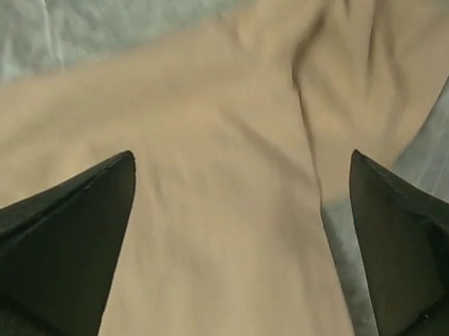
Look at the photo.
Q1. Distance from the jaw tips to the tan cloth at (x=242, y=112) along the approach axis, in millimeters?
A1. About 98 millimetres.

